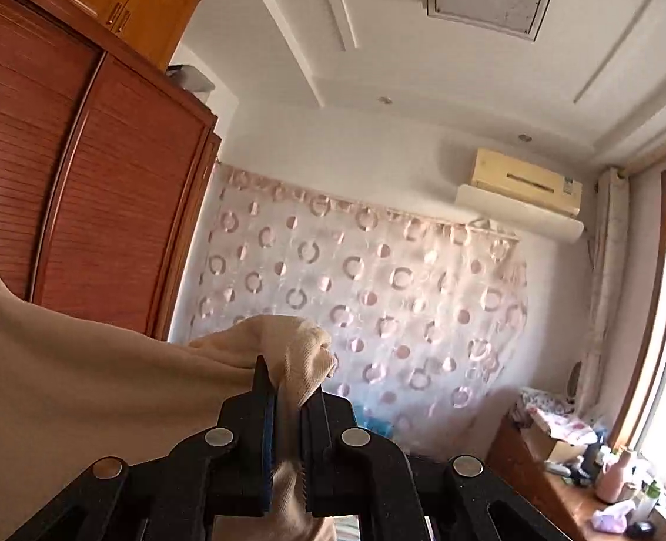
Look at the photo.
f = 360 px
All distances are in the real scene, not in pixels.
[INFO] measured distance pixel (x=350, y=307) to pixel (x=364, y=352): 1 foot
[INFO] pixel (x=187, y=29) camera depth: 5 feet
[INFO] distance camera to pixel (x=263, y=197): 8 feet
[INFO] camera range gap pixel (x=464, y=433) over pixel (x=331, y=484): 7 feet
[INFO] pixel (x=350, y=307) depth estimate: 7 feet
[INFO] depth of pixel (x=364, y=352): 7 feet
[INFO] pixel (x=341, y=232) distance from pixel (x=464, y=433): 5 feet
